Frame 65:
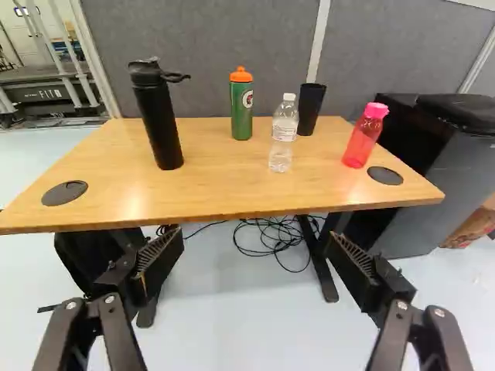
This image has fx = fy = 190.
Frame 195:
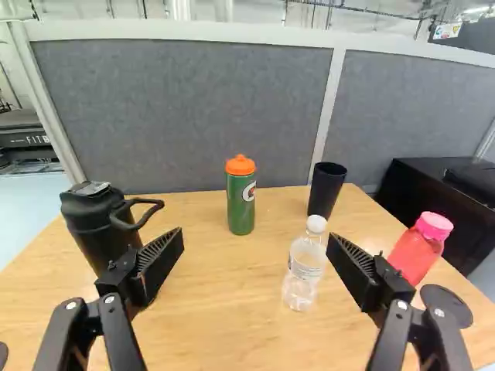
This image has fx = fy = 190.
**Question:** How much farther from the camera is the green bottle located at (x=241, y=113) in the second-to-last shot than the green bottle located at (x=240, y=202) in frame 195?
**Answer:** 6.1 inches

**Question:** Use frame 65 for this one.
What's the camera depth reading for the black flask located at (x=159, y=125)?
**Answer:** 17.3 inches

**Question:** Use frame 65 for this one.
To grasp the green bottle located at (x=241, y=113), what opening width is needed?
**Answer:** 2.9 inches

